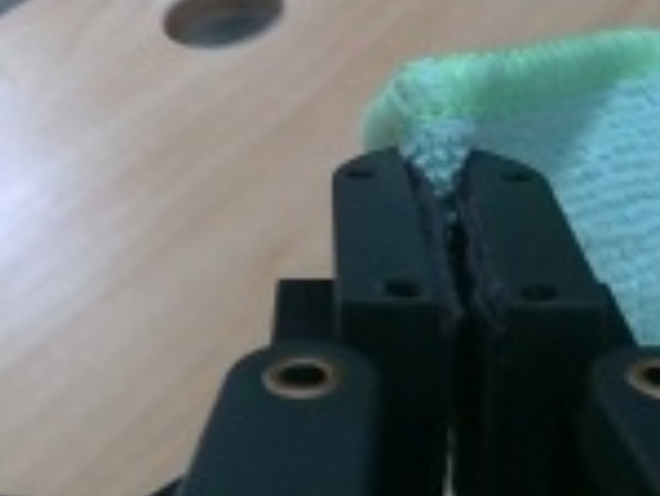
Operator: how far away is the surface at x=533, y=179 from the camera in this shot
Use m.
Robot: 0.100 m.
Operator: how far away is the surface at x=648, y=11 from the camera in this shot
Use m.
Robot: 0.351 m.
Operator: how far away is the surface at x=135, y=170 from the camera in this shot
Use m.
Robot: 0.328 m.
